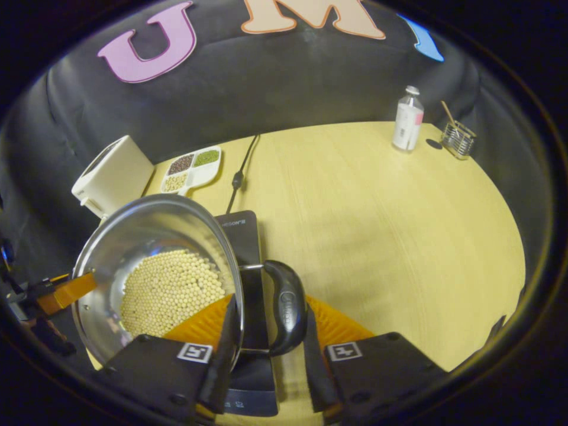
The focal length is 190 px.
Q1. Depth estimate for the surface at (191,151), please. Give it in inches.
A1. 20.1

Q2. Depth estimate for the surface at (188,190), please. Give it in inches.
A2. 15.3

Q3. Depth estimate for the surface at (232,129), please. Give it in inches.
A3. 18.5

Q4. Depth estimate for the surface at (328,205), please. Give it in inches.
A4. 12.8

Q5. Depth estimate for the surface at (147,270), please. Give it in inches.
A5. 7.6

Q6. Depth estimate for the surface at (228,102), please. Give it in inches.
A6. 15.5

Q7. What's the distance to the surface at (358,173) from the camera position? Give it in inches.
A7. 14.3

